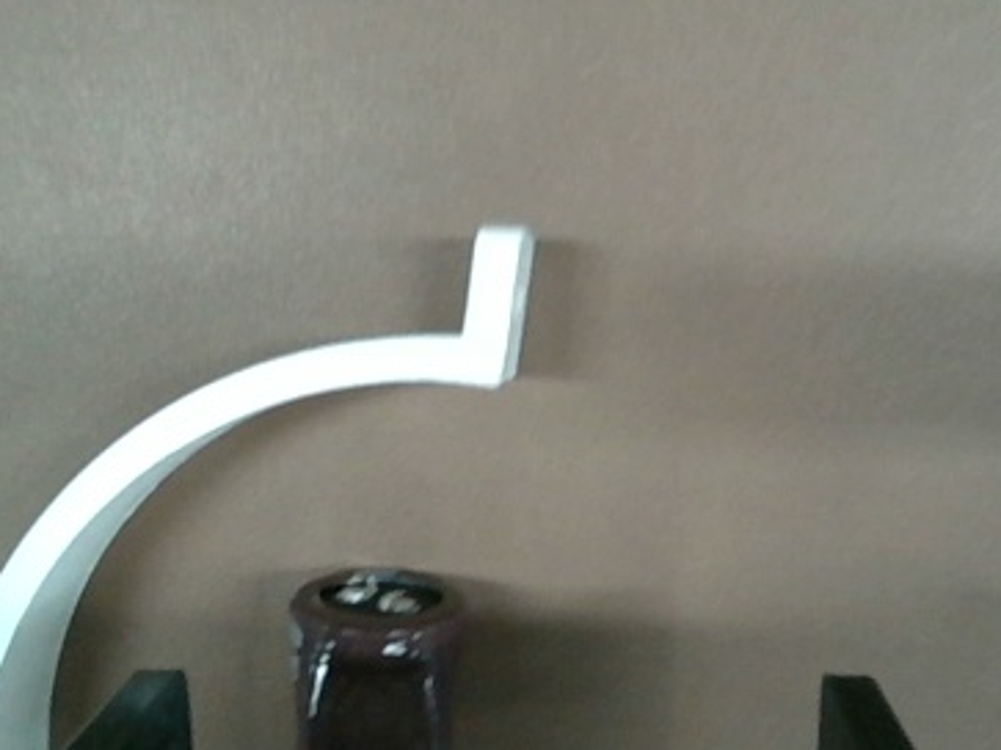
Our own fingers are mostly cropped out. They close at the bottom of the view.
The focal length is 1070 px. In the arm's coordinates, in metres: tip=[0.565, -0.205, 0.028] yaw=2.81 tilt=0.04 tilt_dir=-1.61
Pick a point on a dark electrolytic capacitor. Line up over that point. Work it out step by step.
Dark electrolytic capacitor: pixel (376, 632)
Going straight down, the gripper lands at: (518, 653)
Offset right in the image ≈ -0.022 m
Offset up in the image ≈ 0.012 m
Image right, in the arm's axes = (cos(yaw), sin(yaw)) = (cos(2.81), sin(2.81)) = (-0.946, 0.326)
Image up, in the arm's axes = (-sin(yaw), cos(yaw)) = (-0.326, -0.946)
Move = offset right × image right + offset up × image up = -0.022 × (-0.946, 0.326) + 0.012 × (-0.326, -0.946) = (0.017, -0.019) m
New position = tip + move = (0.565, -0.205) + (0.017, -0.019) = (0.582, -0.224) m
Distance to move = √(0.017² + (-0.019)²) = 0.025 m
Already lined up (within 0.02 m)? 0.025 ≥ 0.02, so no
